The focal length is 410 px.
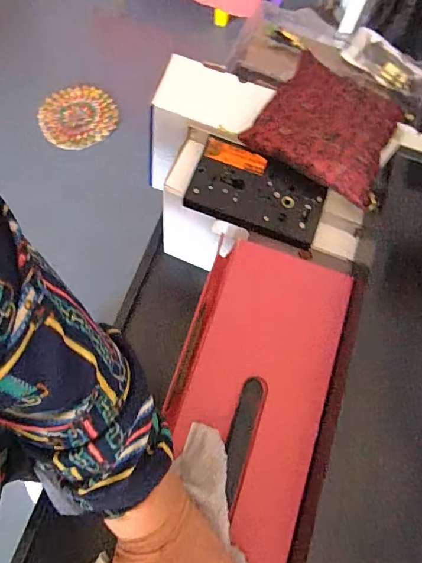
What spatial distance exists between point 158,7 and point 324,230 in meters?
1.685

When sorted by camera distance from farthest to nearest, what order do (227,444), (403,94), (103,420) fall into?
(403,94)
(227,444)
(103,420)

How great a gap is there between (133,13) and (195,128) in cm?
159.7

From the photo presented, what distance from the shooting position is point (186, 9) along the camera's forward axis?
1744mm

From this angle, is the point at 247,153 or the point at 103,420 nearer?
the point at 103,420

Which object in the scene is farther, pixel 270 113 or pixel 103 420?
pixel 270 113

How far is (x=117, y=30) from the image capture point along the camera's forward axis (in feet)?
6.054

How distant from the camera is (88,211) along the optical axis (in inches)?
56.14

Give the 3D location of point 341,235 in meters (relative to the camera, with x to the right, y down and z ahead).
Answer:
(0.176, -0.061, 0.555)

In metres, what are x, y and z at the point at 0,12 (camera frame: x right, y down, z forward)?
(-0.899, -1.150, 1.771)

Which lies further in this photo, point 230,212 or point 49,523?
point 49,523

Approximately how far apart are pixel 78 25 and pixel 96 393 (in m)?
2.059

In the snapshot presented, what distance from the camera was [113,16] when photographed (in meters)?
1.827

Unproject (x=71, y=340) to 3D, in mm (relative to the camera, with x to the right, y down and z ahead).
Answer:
(-78, 33, 229)

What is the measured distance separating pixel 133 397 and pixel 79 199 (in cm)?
129.8

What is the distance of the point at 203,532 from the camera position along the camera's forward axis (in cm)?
37.1

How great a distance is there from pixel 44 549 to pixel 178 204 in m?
0.573

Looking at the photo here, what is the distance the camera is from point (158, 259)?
767 mm

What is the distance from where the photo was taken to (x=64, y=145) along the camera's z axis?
149.8 centimetres

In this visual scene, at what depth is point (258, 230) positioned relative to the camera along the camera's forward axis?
1.780 ft

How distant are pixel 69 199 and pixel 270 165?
3.671ft

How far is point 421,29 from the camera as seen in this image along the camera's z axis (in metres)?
1.317

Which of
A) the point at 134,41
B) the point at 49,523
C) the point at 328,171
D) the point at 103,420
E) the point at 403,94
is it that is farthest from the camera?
the point at 134,41
